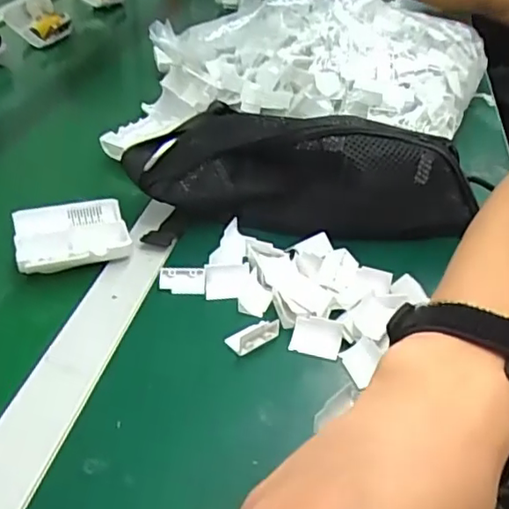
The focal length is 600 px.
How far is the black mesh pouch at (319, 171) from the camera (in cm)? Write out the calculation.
Edge pixels: (121, 160), (475, 199)
True size ≈ 29.6 cm
Size in the image = √((475 - 121)² + (199 - 160)²) = 356 px
Distance from the camera = focal length · true size / size in the image = 600 · 29.6 / 356 = 49.9 cm
